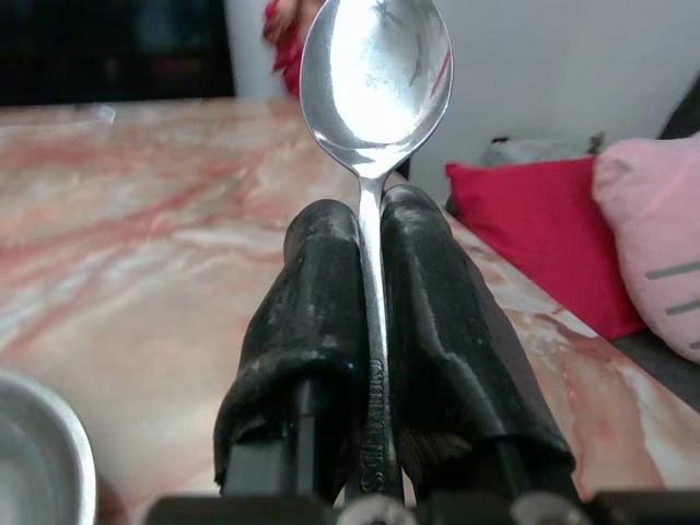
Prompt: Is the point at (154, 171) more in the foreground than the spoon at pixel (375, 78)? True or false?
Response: False

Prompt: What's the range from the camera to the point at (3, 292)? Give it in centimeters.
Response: Close to 30.4cm.

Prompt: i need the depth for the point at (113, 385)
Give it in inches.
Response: It's roughly 9.5in from the lens.

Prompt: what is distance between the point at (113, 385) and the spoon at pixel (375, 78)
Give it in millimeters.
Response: It comes to 221mm.

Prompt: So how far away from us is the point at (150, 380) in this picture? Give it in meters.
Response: 0.248m.

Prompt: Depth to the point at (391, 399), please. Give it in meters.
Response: Its depth is about 0.070m.

